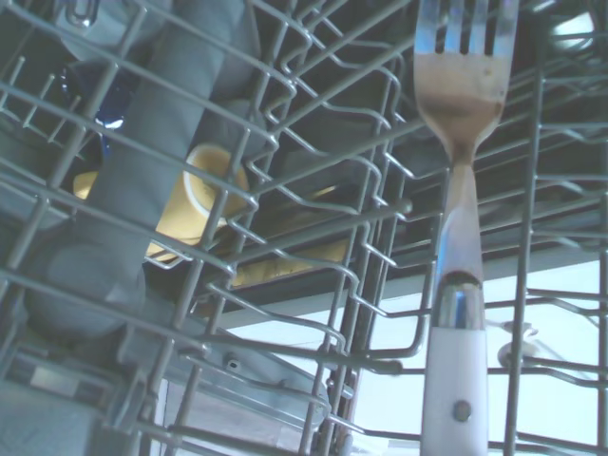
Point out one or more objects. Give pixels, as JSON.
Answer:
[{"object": "yellowish cup", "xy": [204, 203]}, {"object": "fork", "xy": [461, 238]}]

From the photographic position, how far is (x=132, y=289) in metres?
0.200

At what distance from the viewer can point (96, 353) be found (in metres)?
0.190

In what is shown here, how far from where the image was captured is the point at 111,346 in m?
0.195

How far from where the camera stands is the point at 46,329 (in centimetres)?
18.5

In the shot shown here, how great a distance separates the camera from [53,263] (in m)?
0.186

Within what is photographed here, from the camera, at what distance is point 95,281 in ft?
0.620

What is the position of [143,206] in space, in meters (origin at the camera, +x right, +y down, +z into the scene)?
(-0.062, -0.009, 0.211)

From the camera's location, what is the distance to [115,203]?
20.6cm

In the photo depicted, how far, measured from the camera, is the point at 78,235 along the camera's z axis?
0.195m
